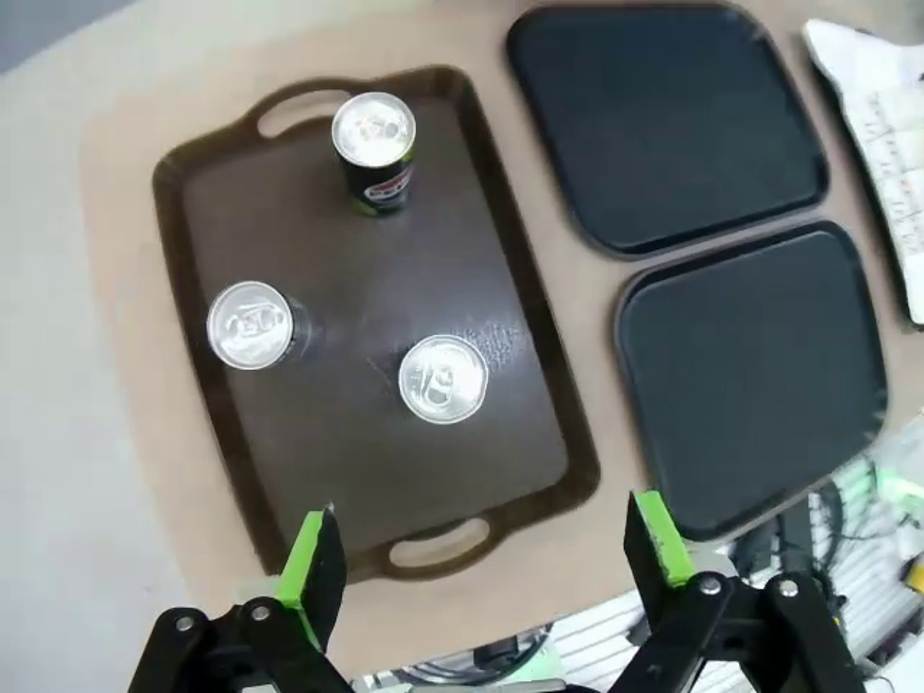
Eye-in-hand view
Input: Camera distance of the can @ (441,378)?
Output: Looks like 30.0 cm.
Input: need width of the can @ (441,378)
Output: It's about 5.2 cm across.
